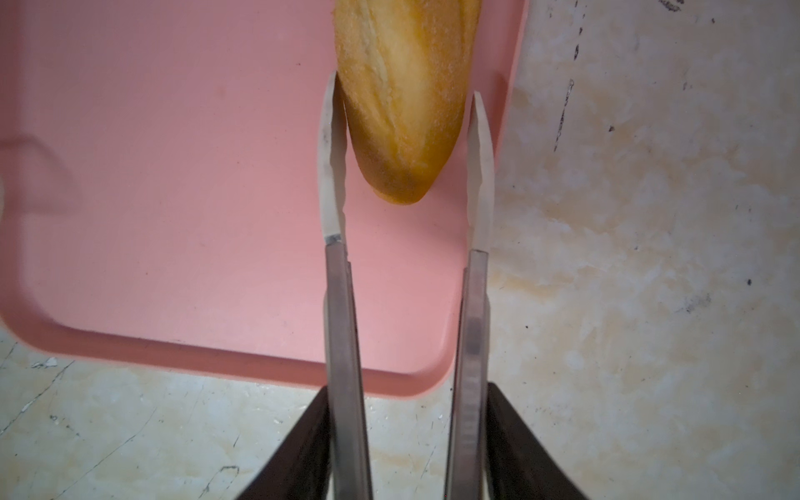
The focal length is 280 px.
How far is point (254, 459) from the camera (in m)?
0.192
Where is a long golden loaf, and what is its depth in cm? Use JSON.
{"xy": [402, 86], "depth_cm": 9.9}
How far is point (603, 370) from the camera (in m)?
0.205
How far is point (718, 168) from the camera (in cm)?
19.3
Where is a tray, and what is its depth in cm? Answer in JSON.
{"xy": [173, 173], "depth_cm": 16.2}
